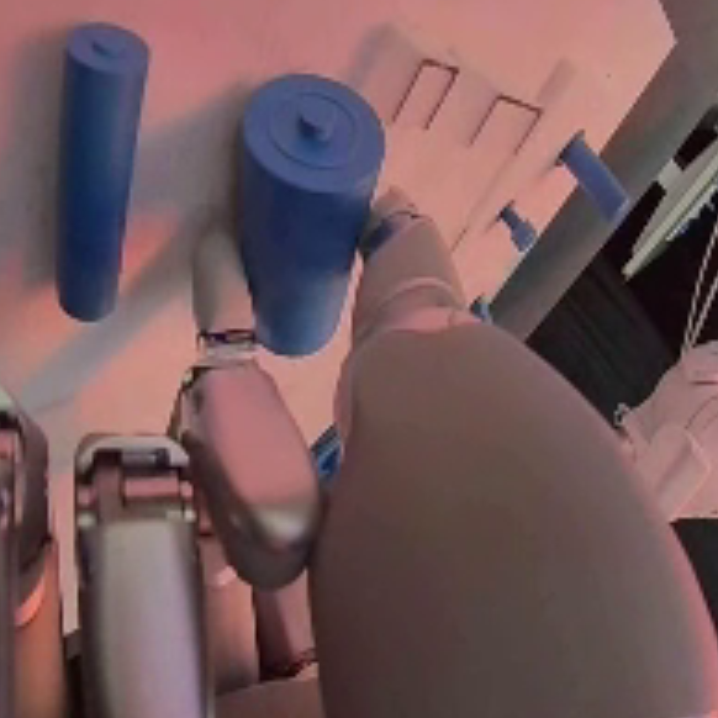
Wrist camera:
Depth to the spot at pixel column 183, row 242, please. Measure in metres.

It's about 0.12 m away.

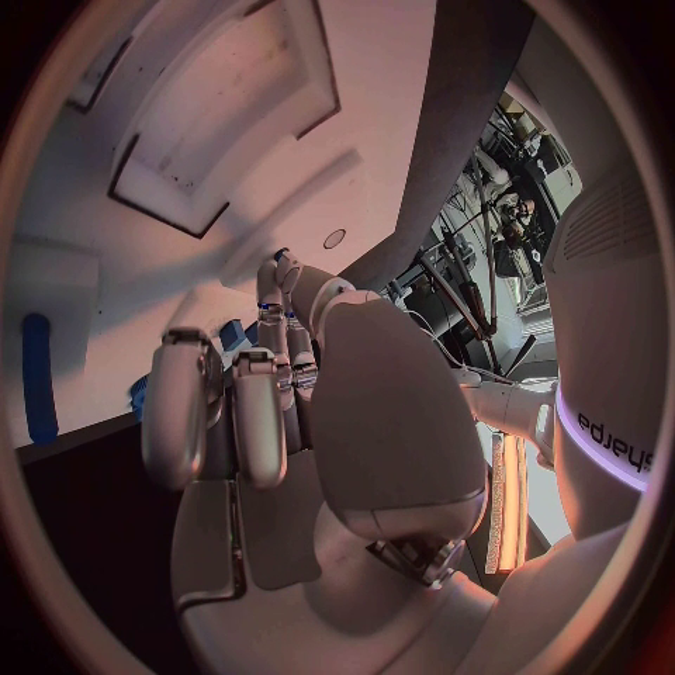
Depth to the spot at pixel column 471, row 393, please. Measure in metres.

It's about 0.38 m away.

